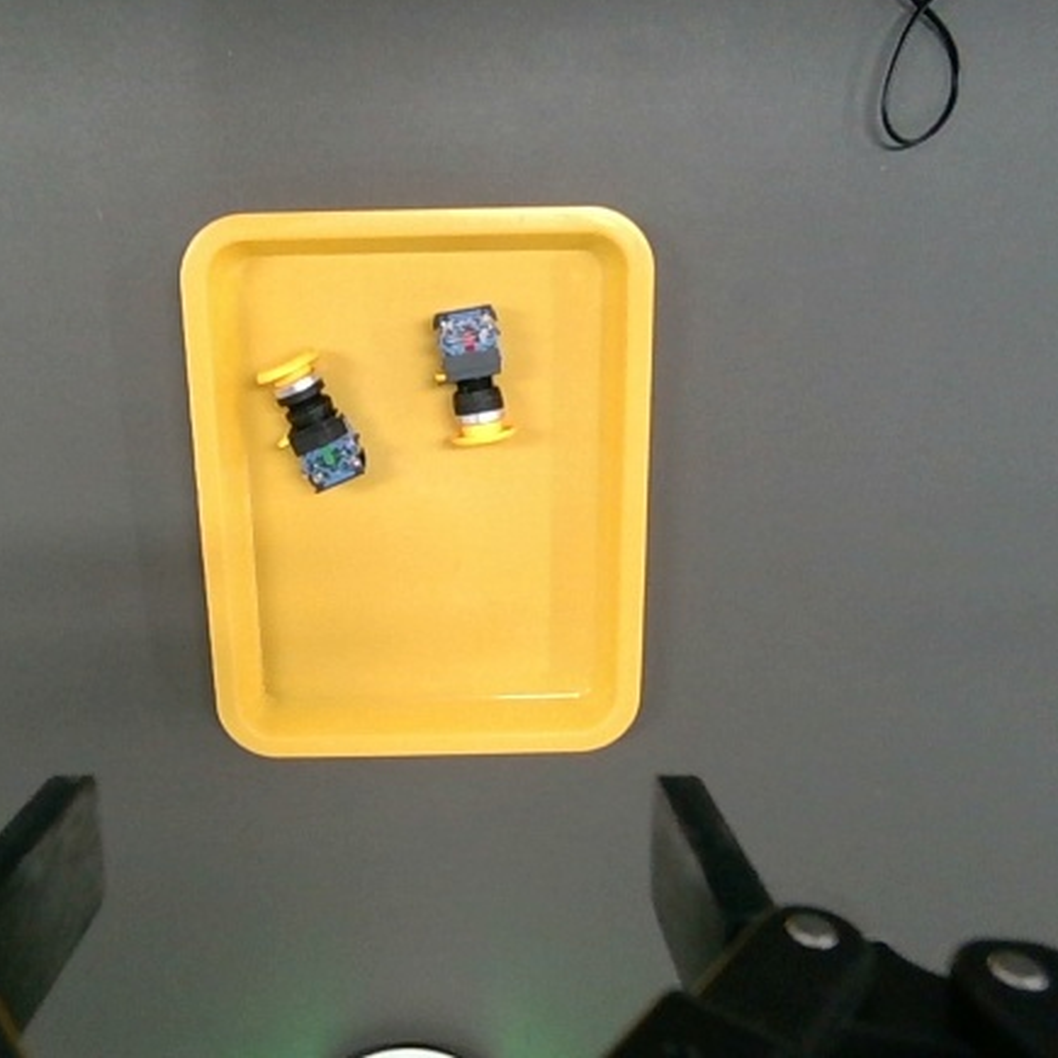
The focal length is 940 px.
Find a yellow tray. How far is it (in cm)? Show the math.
Location: (431, 606)
Edge pixels: (416, 213), (428, 753)
Apparent size = √((428 − 416)² + (753 − 213)²) = 540 px
Actual size ≈ 33.3 cm
Depth = focal length × actual size ÷ apparent size = 940 × 33.3 ÷ 540 = 58.0 cm
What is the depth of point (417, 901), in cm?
65.6
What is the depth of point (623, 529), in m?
0.564
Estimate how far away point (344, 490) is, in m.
0.585
